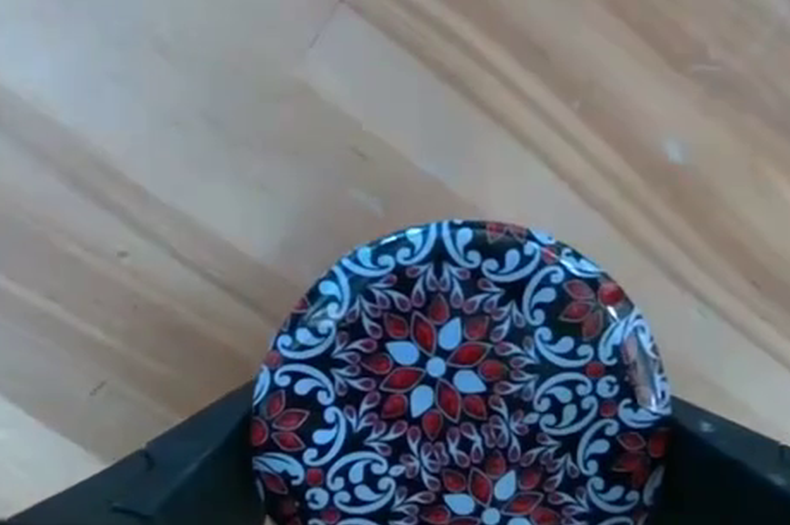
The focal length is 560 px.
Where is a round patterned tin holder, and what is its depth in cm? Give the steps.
Pixel: (461, 433)
Edges: (255, 413), (665, 417)
Apparent span = √((665 − 255)² + (417 − 413)²) = 410 px
Real span ≈ 6.2 cm
Distance from the camera = focal length × real span / apparent span = 560 × 6.2 / 410 = 8.5 cm
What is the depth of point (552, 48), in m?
0.113
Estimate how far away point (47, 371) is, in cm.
11.5
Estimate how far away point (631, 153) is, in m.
0.115
